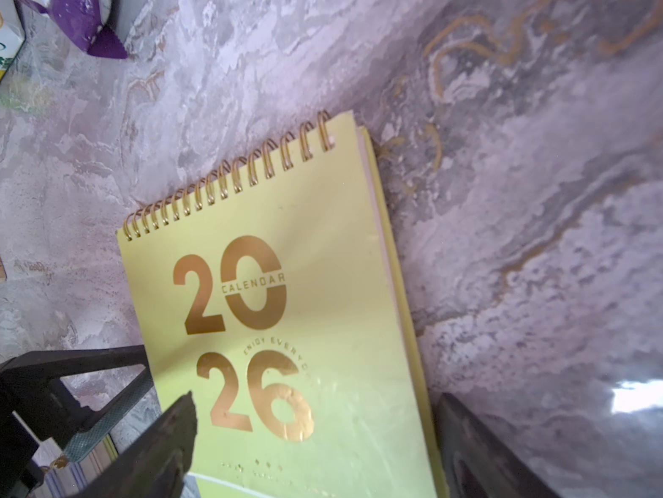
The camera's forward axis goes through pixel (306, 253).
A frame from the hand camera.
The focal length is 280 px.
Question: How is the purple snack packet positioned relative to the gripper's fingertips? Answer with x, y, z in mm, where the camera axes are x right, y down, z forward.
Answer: (-117, -159, 47)

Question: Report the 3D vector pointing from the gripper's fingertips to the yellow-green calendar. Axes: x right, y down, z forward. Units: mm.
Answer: (-20, -46, 17)

